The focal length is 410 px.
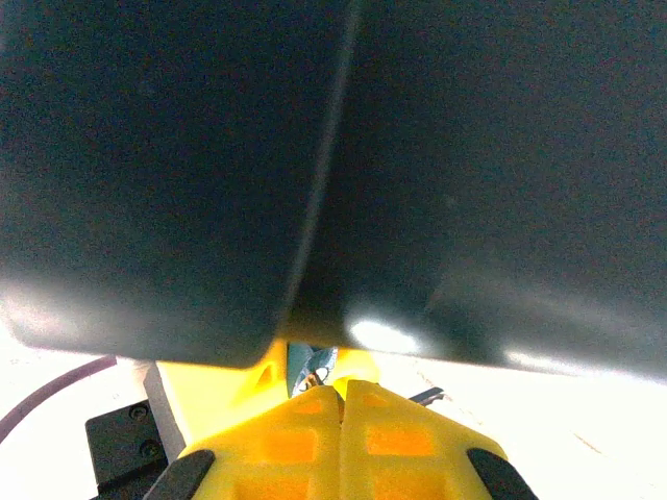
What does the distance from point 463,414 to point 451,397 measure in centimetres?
1.4

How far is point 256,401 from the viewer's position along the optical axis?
9.3 centimetres

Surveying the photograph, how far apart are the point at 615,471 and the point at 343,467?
17.0cm

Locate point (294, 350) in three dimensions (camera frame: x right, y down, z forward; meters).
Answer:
(-0.009, 0.023, 0.092)

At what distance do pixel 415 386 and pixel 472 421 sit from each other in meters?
0.10

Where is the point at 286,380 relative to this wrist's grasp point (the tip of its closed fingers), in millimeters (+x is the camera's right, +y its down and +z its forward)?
(-12, -5, 2)

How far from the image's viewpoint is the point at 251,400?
9.2 cm

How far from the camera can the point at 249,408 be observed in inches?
3.67

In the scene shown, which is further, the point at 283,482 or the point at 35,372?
the point at 35,372

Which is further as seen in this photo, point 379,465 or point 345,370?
point 345,370

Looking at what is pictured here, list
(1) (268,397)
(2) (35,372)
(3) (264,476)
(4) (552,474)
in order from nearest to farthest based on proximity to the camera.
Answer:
(3) (264,476)
(1) (268,397)
(4) (552,474)
(2) (35,372)

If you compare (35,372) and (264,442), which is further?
(35,372)

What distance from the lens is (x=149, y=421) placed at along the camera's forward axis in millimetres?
143

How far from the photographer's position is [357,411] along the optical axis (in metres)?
0.08

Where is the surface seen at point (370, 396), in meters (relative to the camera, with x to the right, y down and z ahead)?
(0.007, 0.030, 0.083)

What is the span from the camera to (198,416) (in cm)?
9.3

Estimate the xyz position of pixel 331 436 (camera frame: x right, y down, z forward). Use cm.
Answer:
(0.0, 3.1, 6.8)

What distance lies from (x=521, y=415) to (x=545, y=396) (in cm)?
3.3

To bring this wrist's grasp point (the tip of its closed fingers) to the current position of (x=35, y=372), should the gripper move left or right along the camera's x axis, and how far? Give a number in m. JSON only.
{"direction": "left", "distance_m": 0.491}

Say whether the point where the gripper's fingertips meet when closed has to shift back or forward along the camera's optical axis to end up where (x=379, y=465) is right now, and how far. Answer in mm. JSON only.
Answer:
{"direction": "back", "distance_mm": 33}

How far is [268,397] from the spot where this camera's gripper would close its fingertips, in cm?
1.7

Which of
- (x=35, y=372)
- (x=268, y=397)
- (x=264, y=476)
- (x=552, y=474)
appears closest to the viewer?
(x=264, y=476)

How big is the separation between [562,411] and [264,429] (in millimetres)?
171

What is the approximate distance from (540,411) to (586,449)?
0.086ft

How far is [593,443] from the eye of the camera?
6.87 inches

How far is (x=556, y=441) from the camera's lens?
0.20m

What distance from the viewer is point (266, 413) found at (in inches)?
3.01
